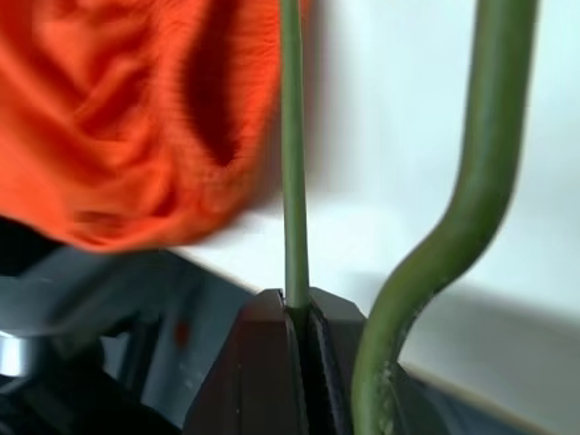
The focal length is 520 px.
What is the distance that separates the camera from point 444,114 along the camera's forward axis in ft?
0.44

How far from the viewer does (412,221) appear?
0.448 feet

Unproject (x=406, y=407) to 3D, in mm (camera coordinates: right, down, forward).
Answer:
(14, 23, 64)

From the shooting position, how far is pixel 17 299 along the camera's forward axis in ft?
1.19

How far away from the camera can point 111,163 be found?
16.1 centimetres

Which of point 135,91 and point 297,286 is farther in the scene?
point 135,91

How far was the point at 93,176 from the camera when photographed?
16.1 centimetres

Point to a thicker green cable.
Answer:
(455, 229)

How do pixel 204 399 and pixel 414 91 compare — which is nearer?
pixel 204 399

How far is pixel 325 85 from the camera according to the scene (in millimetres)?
148

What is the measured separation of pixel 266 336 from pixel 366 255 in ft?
0.24

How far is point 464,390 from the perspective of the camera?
0.13m

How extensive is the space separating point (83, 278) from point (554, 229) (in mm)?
360

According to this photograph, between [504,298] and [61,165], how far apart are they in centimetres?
13.4

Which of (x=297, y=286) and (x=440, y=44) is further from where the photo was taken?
(x=440, y=44)

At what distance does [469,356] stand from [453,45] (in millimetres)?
76

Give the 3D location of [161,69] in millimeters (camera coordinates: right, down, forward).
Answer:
(-36, -42, 147)

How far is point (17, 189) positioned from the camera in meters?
0.18
